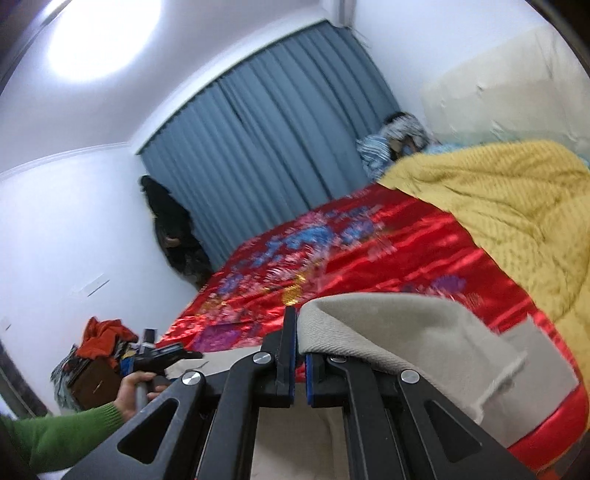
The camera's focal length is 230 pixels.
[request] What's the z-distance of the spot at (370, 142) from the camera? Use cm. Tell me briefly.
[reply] Estimated at 187 cm.
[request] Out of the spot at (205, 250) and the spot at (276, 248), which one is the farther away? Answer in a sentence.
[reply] That's the spot at (205, 250).
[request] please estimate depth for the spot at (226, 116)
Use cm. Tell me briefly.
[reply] Approximately 198 cm.
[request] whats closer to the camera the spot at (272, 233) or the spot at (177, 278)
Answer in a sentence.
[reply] The spot at (272, 233) is nearer the lens.
